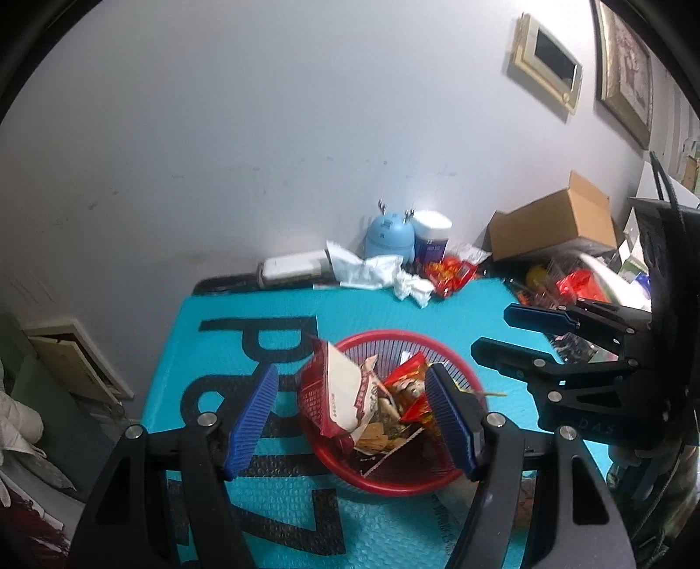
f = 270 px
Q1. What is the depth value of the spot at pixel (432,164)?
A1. It's about 42.6 cm away.

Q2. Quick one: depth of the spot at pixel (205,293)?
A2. The spot at pixel (205,293) sits about 41.7 cm away.

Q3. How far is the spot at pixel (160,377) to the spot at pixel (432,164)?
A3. Just about 54.2 cm.

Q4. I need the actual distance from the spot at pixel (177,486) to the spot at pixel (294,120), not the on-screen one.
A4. Just about 49.3 cm.

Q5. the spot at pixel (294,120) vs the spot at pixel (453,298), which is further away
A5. That would be the spot at pixel (453,298).

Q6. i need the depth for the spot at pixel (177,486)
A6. About 17.6 cm.

